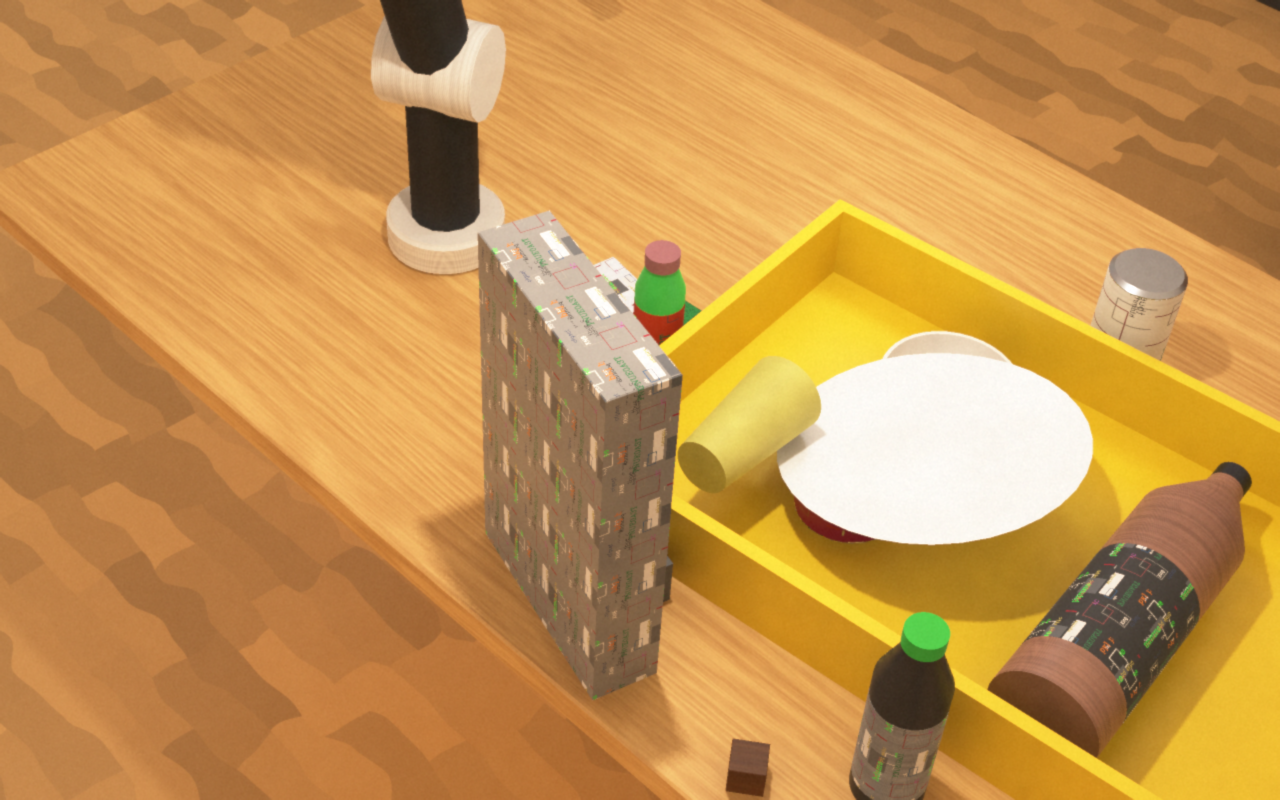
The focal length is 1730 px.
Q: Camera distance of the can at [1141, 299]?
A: Approximately 4.7 ft.
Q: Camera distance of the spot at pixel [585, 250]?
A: Approximately 5.3 ft.
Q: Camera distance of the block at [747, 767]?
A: Approximately 3.9 ft.
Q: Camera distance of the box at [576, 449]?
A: Approximately 3.7 ft.
